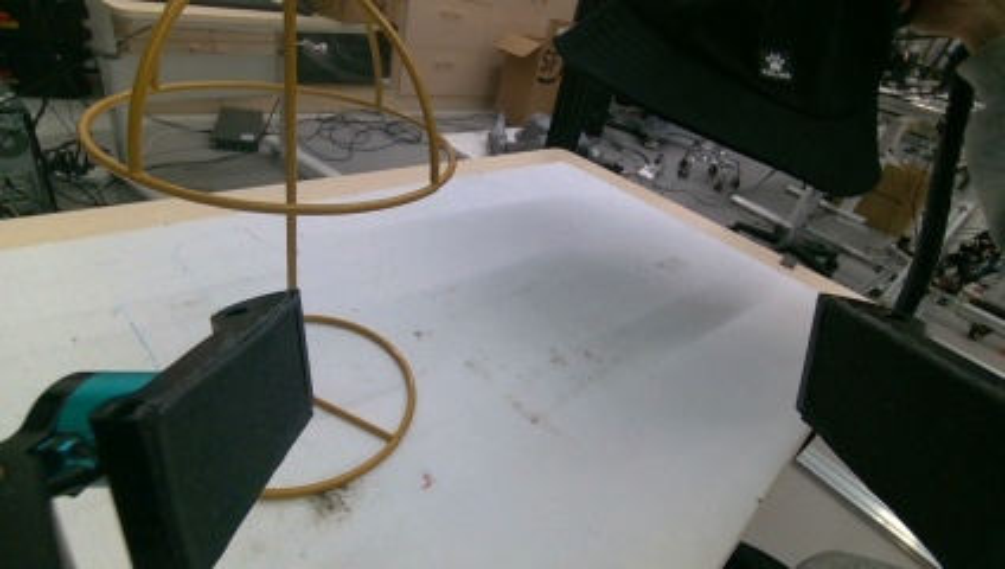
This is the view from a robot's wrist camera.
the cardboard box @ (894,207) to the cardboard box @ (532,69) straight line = 87.9 inches
